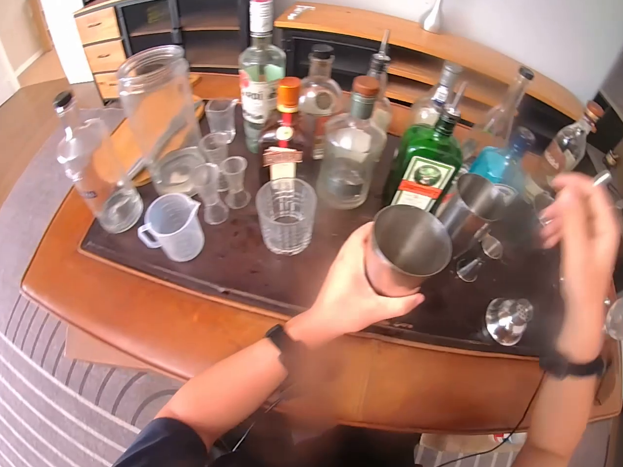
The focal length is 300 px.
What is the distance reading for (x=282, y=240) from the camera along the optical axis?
16.60 inches

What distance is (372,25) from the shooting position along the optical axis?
49.96 inches

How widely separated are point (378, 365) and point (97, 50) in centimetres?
220.1

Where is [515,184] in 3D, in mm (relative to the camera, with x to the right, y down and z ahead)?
(329, -82, 403)

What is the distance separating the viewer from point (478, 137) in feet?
1.66

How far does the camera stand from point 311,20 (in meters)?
1.20

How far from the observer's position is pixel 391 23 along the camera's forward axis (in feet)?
4.24

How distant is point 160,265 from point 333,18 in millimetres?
1424

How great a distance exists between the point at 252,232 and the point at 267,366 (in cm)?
23.7

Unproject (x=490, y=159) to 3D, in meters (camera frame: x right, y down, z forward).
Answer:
(0.279, -0.118, 0.404)

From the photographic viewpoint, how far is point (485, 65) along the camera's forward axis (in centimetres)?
125.1

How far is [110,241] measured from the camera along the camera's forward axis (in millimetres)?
465

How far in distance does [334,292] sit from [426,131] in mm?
266

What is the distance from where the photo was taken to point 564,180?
193mm

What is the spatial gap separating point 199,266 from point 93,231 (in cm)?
24.0

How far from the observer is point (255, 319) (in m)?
0.41

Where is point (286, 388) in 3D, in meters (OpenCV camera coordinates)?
(-0.034, 0.204, 0.361)
